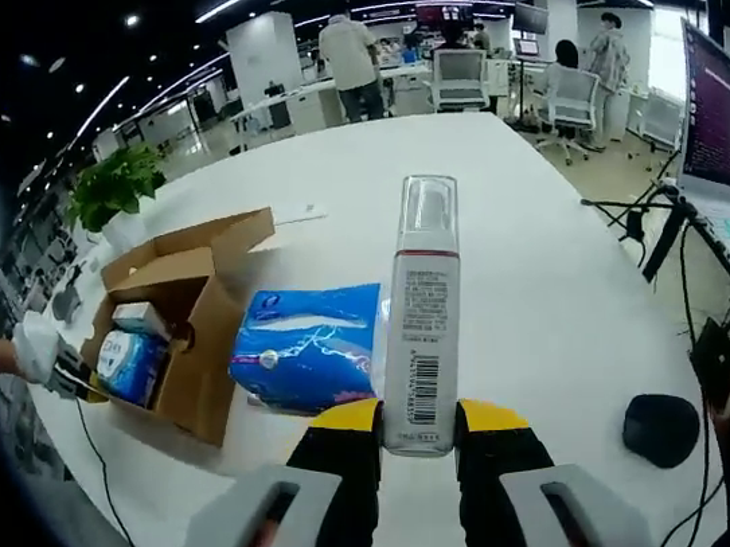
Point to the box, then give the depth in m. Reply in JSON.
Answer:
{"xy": [180, 329], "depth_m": 0.335}

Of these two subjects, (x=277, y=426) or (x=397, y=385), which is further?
(x=277, y=426)

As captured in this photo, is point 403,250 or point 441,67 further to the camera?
point 441,67

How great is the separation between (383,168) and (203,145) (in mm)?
5489

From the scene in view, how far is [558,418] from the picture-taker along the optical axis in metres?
0.17

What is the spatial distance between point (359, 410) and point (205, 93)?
21.478ft

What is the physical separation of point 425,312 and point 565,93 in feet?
8.99

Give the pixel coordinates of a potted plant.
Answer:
(113, 188)

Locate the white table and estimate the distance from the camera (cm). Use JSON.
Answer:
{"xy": [550, 309], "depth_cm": 25.1}

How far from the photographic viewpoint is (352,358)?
201 millimetres

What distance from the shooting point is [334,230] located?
1.421ft

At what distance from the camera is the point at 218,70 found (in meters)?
4.05

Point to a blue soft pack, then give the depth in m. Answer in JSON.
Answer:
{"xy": [304, 342], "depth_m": 0.215}

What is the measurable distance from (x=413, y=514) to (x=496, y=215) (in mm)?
386

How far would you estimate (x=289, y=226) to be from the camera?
472 mm

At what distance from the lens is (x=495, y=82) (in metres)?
3.07

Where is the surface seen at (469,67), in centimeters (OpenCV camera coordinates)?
(76.8, -167.8, 173.7)

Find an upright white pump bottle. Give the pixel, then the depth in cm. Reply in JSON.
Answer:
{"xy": [422, 323], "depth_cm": 10.1}

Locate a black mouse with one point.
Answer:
(660, 426)

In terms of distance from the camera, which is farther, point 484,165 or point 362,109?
point 362,109

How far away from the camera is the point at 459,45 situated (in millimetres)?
1736

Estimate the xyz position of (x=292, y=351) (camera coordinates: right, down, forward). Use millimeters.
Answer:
(-58, 60, 212)

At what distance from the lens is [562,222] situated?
1.115 ft
